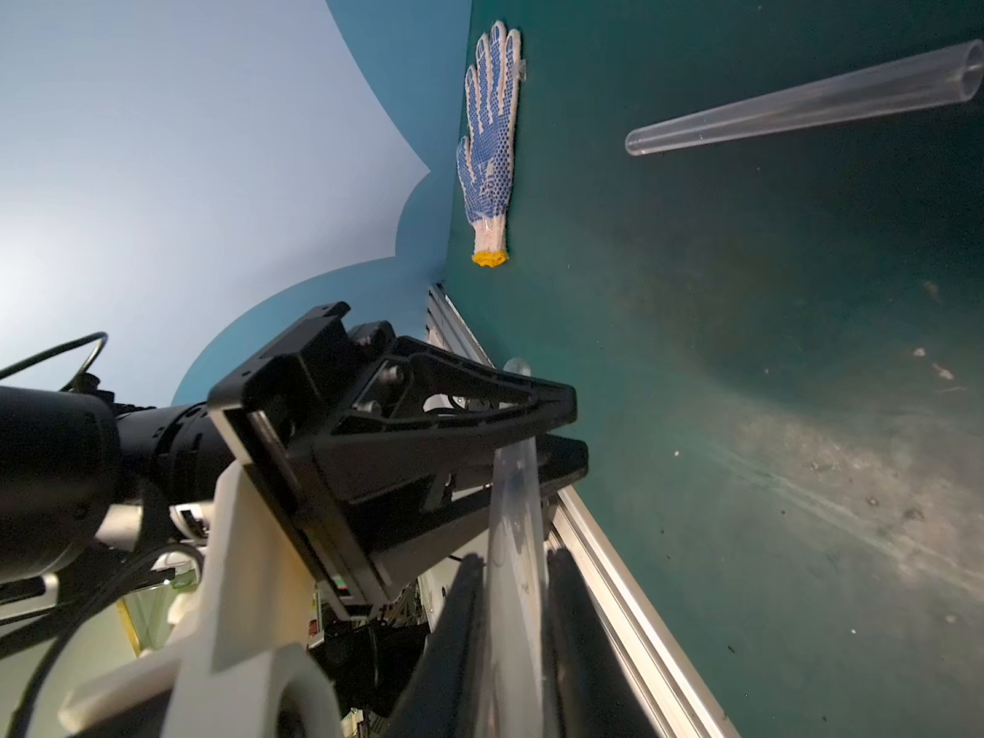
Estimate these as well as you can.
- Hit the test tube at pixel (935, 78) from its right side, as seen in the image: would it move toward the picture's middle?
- yes
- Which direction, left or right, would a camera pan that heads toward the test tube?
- right
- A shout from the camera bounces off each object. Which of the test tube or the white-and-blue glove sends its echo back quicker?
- the test tube
